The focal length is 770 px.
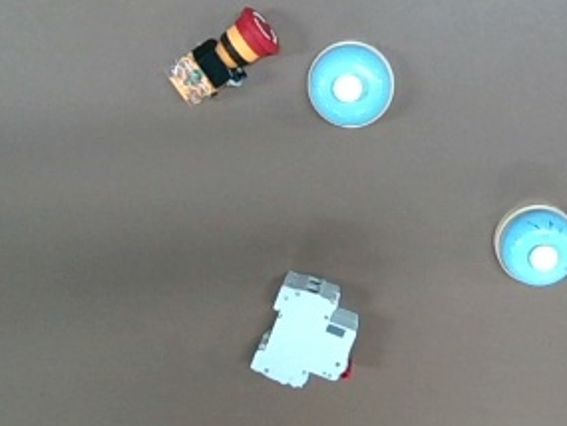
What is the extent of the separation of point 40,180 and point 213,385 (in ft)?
0.695

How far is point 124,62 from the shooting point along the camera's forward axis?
597mm

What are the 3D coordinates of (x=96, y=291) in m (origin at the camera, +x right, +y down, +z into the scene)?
(-0.145, 0.062, 0.647)

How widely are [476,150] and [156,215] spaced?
0.253 meters

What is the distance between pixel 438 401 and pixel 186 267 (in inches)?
9.08

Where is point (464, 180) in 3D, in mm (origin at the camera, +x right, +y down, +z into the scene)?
(139, -25, 579)

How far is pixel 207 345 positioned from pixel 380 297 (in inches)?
5.74

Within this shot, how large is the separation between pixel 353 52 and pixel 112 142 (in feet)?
0.655

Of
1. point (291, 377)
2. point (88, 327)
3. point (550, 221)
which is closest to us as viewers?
point (550, 221)

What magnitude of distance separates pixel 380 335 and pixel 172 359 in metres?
0.171

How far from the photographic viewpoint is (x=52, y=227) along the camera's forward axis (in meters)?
0.639

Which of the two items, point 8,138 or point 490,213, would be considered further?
point 8,138

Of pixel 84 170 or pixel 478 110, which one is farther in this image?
pixel 84 170

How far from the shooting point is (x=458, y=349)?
24.14 inches

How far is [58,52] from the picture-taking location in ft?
1.978

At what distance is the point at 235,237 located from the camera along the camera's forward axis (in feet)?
2.028

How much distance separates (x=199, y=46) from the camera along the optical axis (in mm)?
563

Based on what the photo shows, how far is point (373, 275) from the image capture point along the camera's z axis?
60.9 centimetres

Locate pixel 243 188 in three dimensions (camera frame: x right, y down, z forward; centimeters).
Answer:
(-2.9, -2.0, 60.7)

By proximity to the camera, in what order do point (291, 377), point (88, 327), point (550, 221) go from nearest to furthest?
point (550, 221) < point (291, 377) < point (88, 327)

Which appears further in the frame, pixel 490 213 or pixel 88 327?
pixel 88 327

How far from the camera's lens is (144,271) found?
0.637 meters

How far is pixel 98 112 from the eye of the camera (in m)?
0.610
